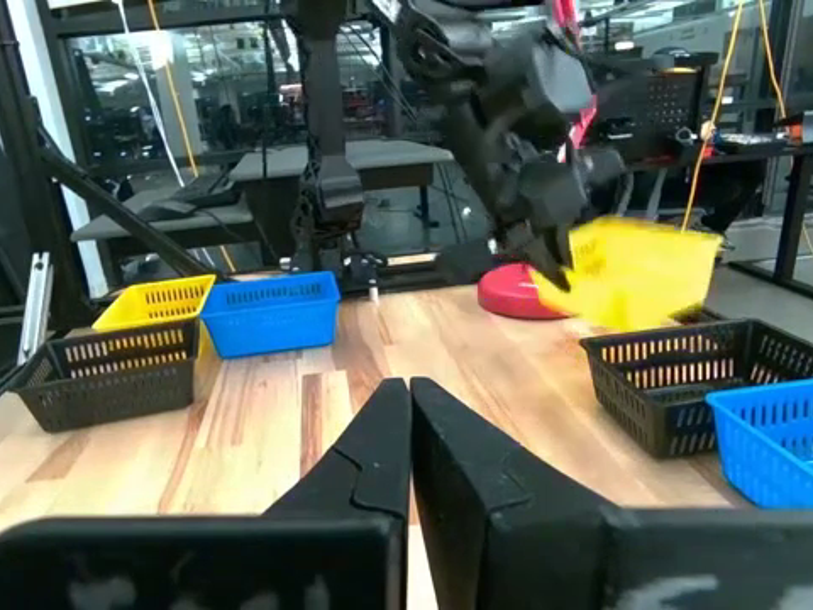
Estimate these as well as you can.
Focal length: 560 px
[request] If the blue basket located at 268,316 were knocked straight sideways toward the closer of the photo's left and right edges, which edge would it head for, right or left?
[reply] left
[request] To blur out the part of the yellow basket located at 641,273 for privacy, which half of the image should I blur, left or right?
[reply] right
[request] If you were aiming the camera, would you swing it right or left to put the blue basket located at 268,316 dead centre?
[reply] left
